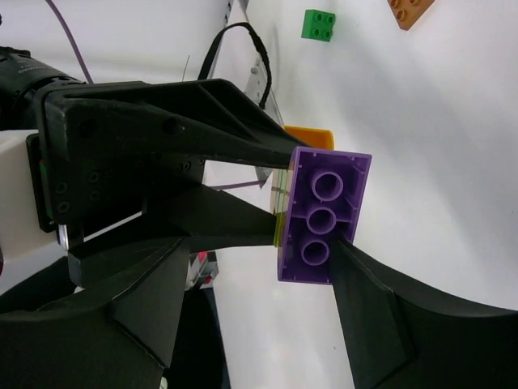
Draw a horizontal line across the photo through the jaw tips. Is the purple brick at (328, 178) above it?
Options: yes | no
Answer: yes
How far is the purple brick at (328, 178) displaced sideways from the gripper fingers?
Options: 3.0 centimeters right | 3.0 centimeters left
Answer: 3.0 centimeters right
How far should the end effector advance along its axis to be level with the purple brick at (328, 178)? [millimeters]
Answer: 14 millimeters
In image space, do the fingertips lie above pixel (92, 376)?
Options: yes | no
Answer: yes
